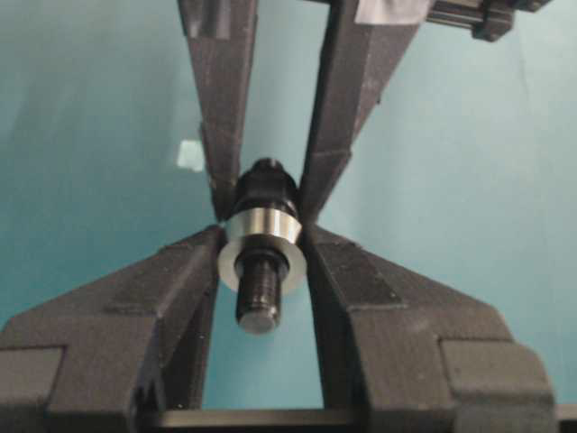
Prompt: Please tell me the depth of the washer seen at [261, 225] as seen from the camera. Report lengths in inches. Tell me briefly.
Response: I'd say 6.0 inches.

Prompt: Pixel [416, 161] further away than pixel [473, 388]? True or false?
Response: True.

Prompt: Is pixel [322, 171] or is pixel [532, 77] the farther one from the camera? Tell me briefly.
Response: It's pixel [532, 77].

Prompt: Camera distance of pixel [62, 181], in inches? Tell me briefly.
Response: The depth is 8.1 inches.

Prompt: In this picture, how far from the camera is pixel [554, 184], in inches? Tell me briefly.
Response: It's roughly 10.5 inches from the lens.

Prompt: what is distance of pixel [143, 331] to the camera
Report lengths in inches. Tell me briefly.
Response: Somewhere near 3.0 inches.

